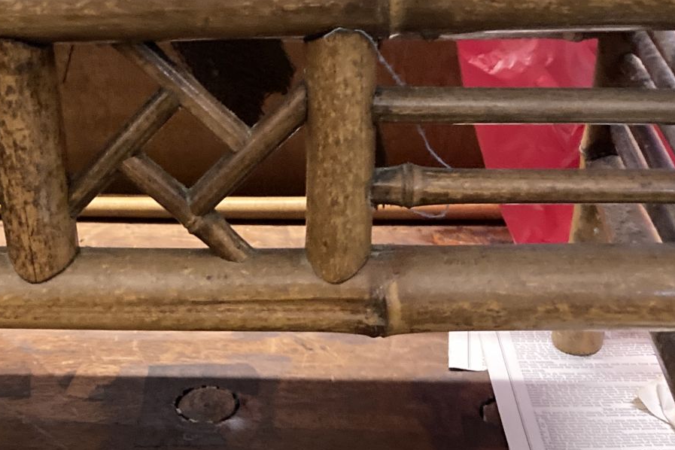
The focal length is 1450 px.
What is the distance between the camera and the red plastic bag? A rough figure will do.
89 cm.
Checking: how far is the bamboo leg located at (586, 211) from my camera right now? A rough figure will do.
76 cm.
Point (45, 381) and point (431, 269): which of them is farther from the lens?
Point (45, 381).
Guess how far point (269, 441) is from the lens. A rough figure will do.
73 cm.
From where this photo was taken, how far away is point (340, 143)? A rough figure will do.
47 cm.
